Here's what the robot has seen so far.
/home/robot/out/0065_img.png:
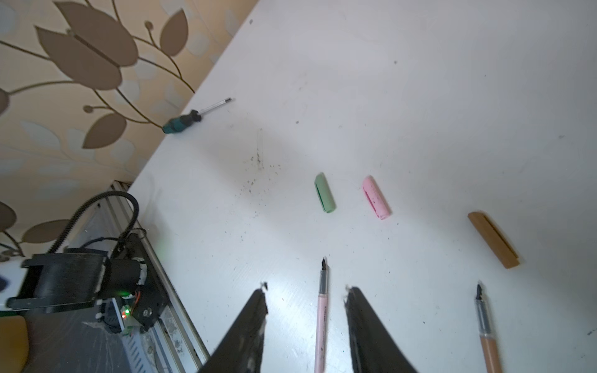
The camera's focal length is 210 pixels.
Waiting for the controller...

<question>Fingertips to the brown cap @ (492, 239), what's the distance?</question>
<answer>23.3 centimeters.</answer>
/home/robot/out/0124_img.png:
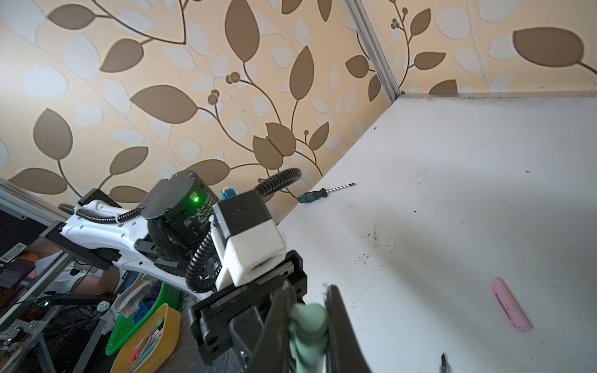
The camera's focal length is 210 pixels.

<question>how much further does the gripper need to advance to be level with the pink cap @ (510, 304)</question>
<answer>11.2 centimeters.</answer>
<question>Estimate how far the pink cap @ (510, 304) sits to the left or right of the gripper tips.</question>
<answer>Right: 27.1 centimeters.</answer>
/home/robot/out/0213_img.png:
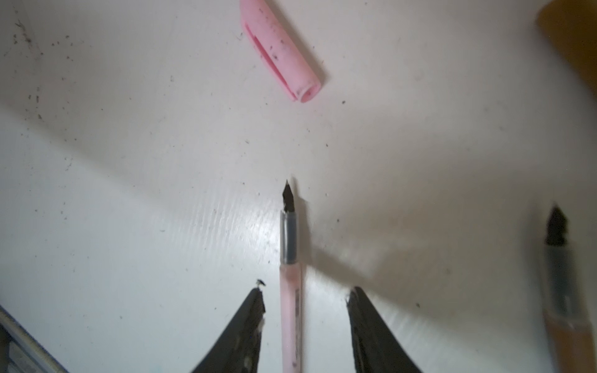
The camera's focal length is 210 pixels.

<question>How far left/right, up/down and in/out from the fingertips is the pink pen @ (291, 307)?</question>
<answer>Left: 0.7 centimeters / down: 3.0 centimeters / forward: 1.7 centimeters.</answer>
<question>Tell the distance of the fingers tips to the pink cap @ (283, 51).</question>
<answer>10.8 centimeters.</answer>
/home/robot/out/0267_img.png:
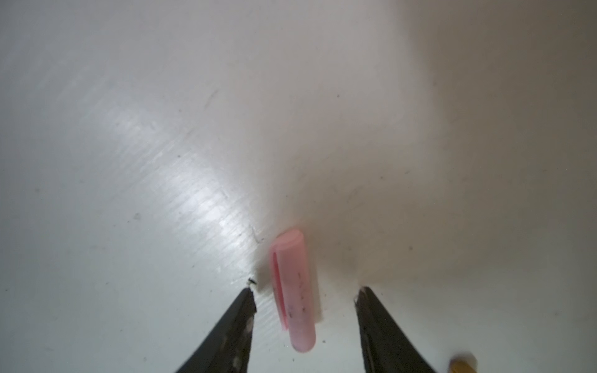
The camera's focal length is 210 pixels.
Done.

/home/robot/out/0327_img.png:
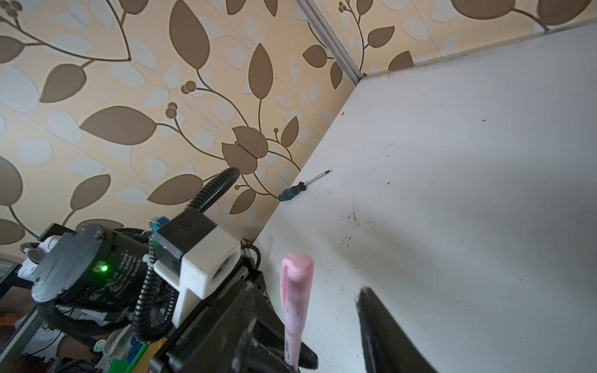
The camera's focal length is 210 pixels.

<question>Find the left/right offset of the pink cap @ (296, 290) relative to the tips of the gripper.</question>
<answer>Left: 0.4 centimeters.</answer>
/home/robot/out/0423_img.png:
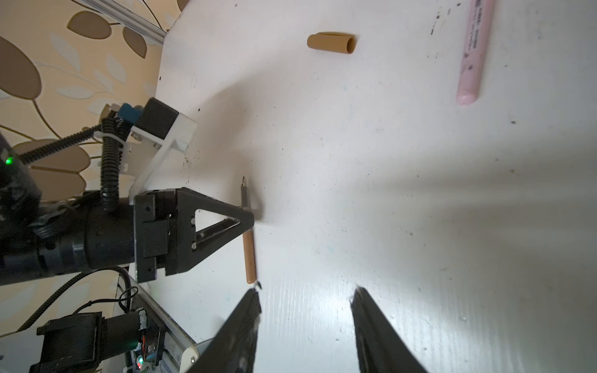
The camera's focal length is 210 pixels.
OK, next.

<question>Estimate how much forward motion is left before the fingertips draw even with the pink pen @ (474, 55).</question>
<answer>8.4 centimeters.</answer>
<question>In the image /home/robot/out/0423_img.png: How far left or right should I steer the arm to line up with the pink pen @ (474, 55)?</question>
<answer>Right: 10.4 centimeters.</answer>
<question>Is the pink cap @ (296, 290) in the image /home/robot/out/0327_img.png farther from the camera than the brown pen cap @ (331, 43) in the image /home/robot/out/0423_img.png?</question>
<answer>No.</answer>
